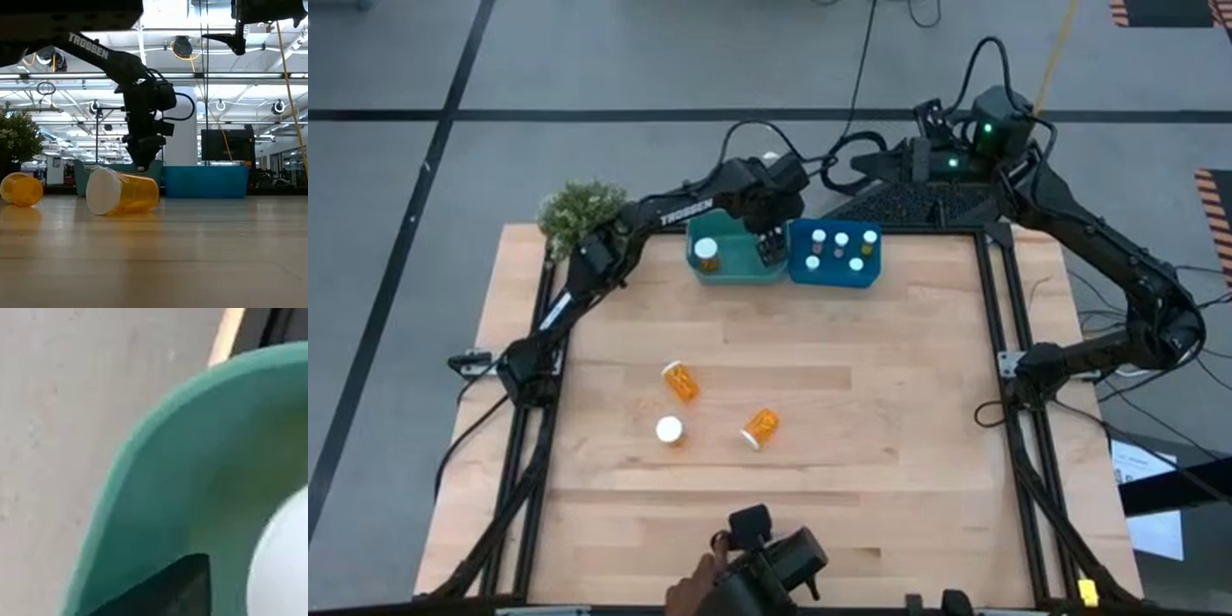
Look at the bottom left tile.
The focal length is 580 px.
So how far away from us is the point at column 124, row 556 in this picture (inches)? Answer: 3.8 inches
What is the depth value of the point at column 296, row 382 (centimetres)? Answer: 8.1 centimetres
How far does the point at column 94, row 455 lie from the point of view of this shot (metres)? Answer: 1.171 metres
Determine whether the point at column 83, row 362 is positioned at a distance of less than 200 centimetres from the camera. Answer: Yes
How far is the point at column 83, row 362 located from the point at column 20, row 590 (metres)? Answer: 0.486 metres
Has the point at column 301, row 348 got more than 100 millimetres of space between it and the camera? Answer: No
